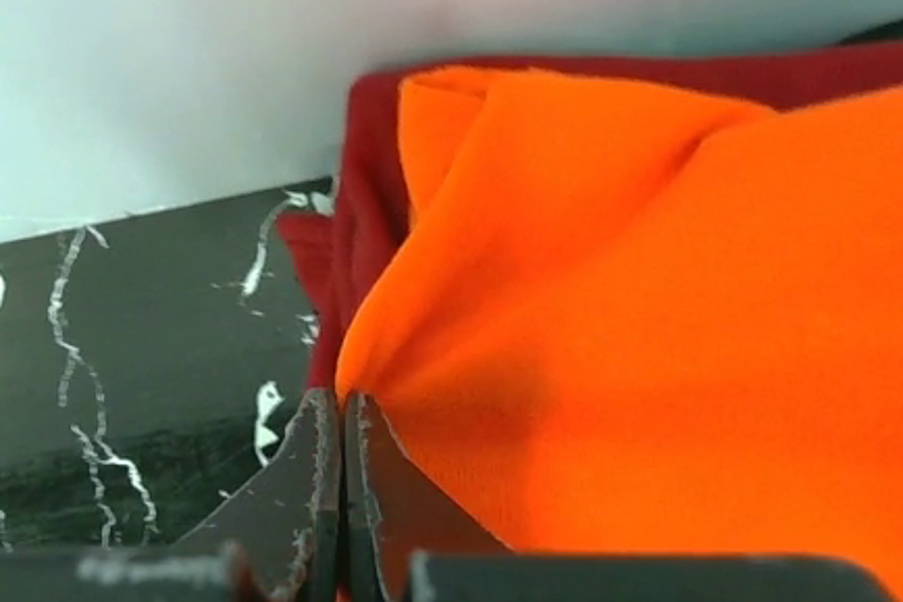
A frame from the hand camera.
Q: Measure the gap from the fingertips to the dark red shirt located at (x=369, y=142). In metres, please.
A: about 0.081 m
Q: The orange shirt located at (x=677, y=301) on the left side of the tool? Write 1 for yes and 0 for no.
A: 0
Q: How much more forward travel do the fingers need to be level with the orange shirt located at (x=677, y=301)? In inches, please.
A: about 1.1 in
